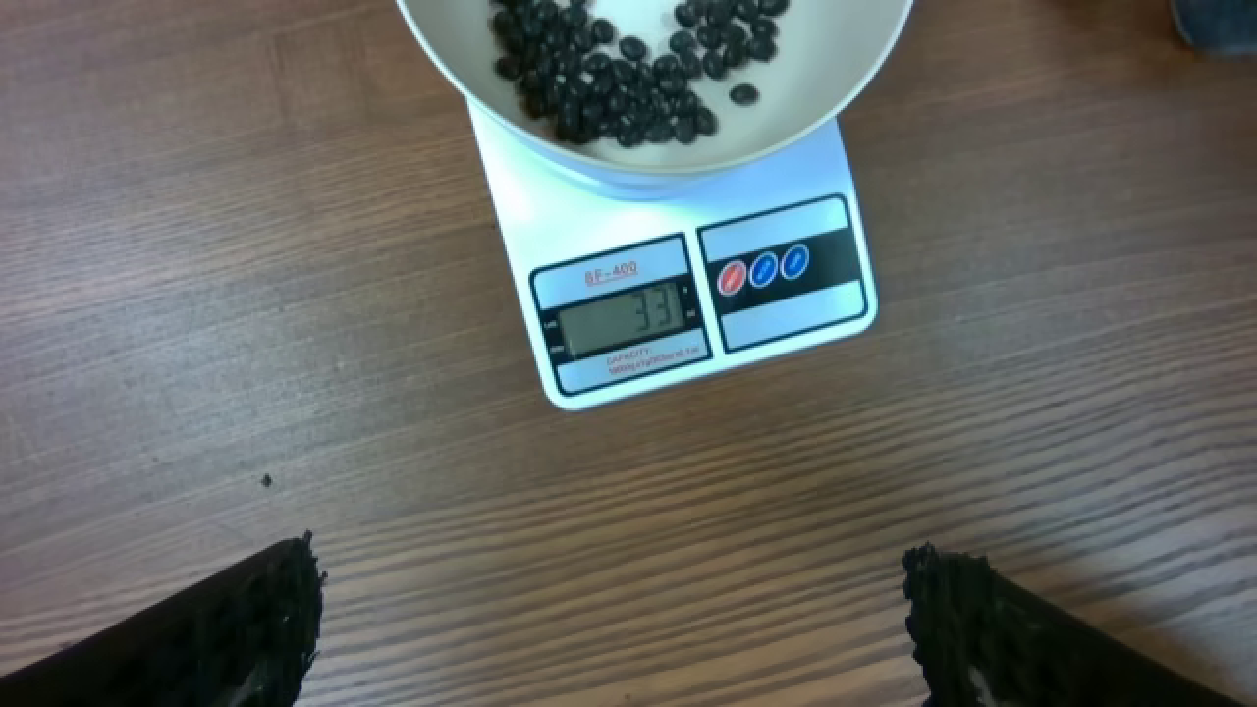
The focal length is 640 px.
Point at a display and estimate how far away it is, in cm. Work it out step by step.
Location: (609, 323)
Edge pixels: (565, 335), (678, 304)
Apparent size = sqrt((678 - 565)^2 + (335 - 304)^2) = 117 px
Physical size: about 5.0 cm
Depth = focal length * physical size / apparent size = 640 * 5.0 / 117 = 27.4 cm
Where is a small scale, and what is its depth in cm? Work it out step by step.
Location: (688, 281)
Edge pixels: (511, 263), (851, 174)
Apparent size = sqrt((851 - 511)^2 + (263 - 174)^2) = 351 px
Physical size: about 15.1 cm
Depth = focal length * physical size / apparent size = 640 * 15.1 / 351 = 27.5 cm
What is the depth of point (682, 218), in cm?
26.9
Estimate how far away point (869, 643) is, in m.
0.297
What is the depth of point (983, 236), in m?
0.304
